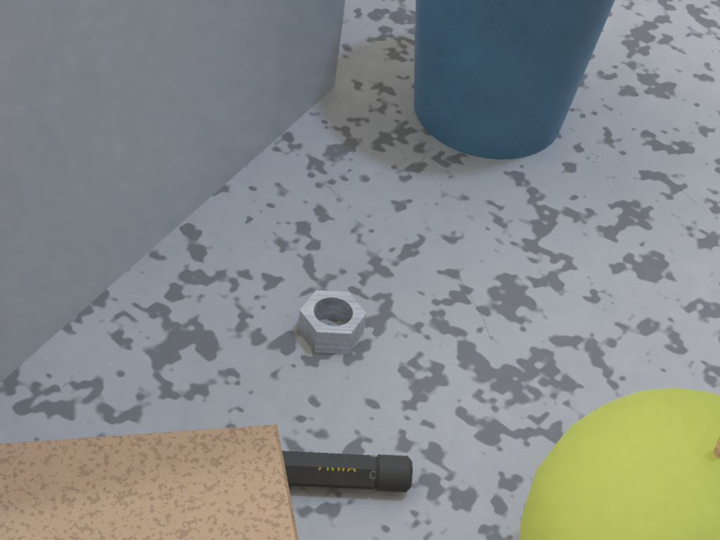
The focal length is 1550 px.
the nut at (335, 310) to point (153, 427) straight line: 2.5 inches
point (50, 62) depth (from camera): 14.1 inches
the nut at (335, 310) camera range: 17.1 inches
